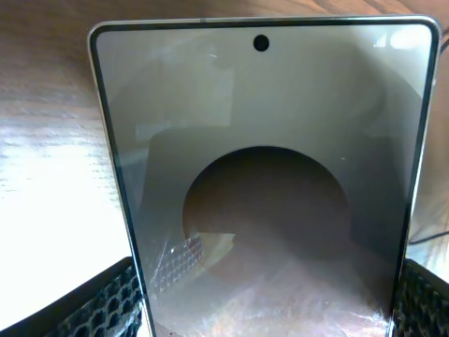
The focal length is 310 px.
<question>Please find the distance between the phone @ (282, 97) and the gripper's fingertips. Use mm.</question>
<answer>57</answer>
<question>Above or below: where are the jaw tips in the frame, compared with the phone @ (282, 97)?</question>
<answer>below</answer>
